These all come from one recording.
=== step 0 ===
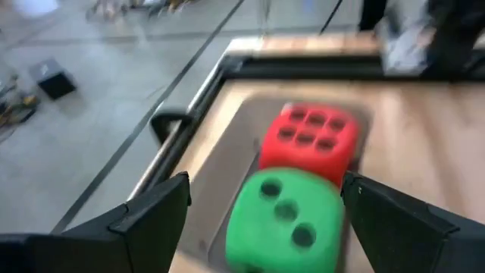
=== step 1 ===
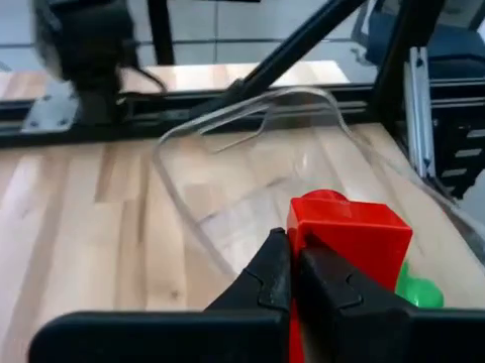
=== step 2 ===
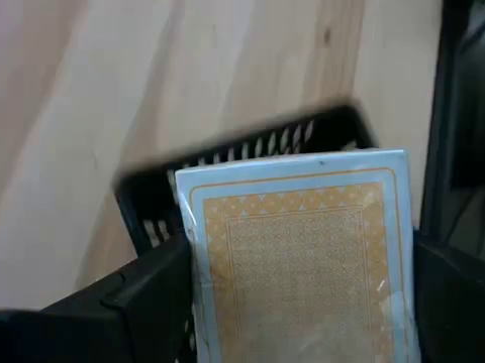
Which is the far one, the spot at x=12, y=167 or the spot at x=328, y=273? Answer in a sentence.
Between the spot at x=12, y=167 and the spot at x=328, y=273, the object deeper in the scene is the spot at x=12, y=167.
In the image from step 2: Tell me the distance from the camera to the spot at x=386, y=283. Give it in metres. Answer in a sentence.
The spot at x=386, y=283 has a depth from the camera of 0.086 m.
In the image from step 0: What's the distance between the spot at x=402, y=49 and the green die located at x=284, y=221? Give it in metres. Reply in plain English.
Straight-line distance, the spot at x=402, y=49 to the green die located at x=284, y=221: 0.384 m.
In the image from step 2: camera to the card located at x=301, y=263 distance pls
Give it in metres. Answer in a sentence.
The camera is separated from the card located at x=301, y=263 by 0.088 m.
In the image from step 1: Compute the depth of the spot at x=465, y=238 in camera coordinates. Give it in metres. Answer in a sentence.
The depth at the spot at x=465, y=238 is 0.315 m.
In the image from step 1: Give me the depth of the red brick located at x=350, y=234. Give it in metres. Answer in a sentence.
The estimated depth of the red brick located at x=350, y=234 from the camera is 0.091 m.
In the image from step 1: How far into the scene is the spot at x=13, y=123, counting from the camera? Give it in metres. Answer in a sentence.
The spot at x=13, y=123 sits 0.390 m from the camera.
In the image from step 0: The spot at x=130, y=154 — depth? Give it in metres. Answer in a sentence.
From where the picture was taken, the spot at x=130, y=154 is about 1.764 m away.
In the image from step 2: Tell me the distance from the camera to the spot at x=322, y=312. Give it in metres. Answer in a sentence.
The depth at the spot at x=322, y=312 is 0.088 m.
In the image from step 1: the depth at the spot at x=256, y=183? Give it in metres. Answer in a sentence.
The depth at the spot at x=256, y=183 is 0.359 m.
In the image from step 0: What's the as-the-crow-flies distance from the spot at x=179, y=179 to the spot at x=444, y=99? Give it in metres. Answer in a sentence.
Between the spot at x=179, y=179 and the spot at x=444, y=99, the distance is 0.401 m.
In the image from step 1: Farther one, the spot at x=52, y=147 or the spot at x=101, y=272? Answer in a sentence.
In terms of distance to the camera, between the spot at x=52, y=147 and the spot at x=101, y=272 the larger belongs to the spot at x=52, y=147.
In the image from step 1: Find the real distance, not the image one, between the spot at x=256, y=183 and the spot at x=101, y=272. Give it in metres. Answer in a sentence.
The direct distance between the spot at x=256, y=183 and the spot at x=101, y=272 works out to 0.172 m.
